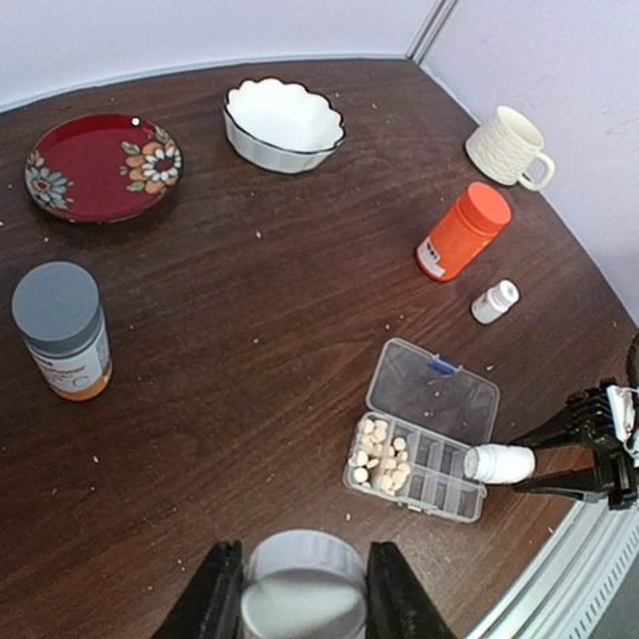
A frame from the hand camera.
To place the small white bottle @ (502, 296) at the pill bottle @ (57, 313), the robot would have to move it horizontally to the left in the image.
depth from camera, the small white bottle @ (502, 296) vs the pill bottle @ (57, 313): farther
